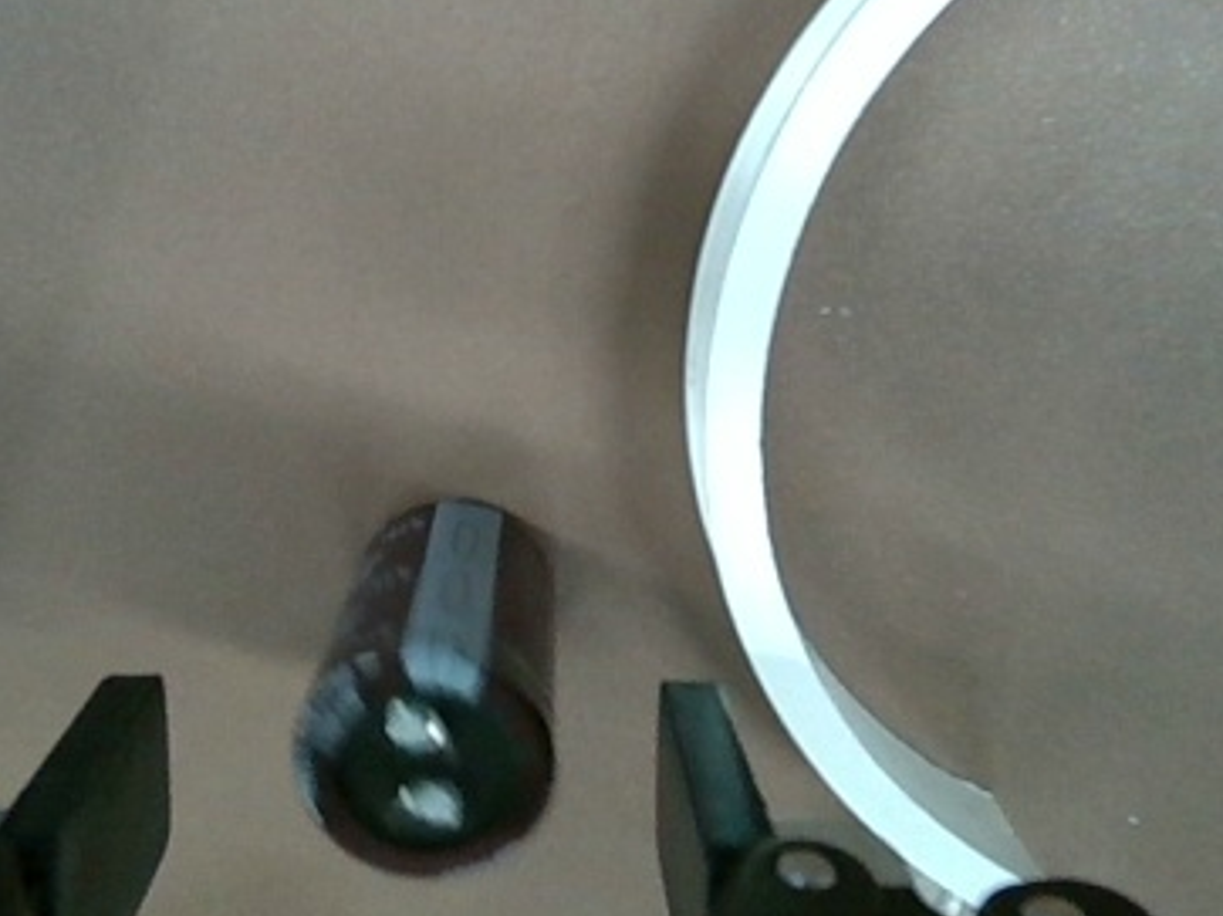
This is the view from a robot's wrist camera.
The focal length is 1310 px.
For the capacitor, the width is 0.026 metres.
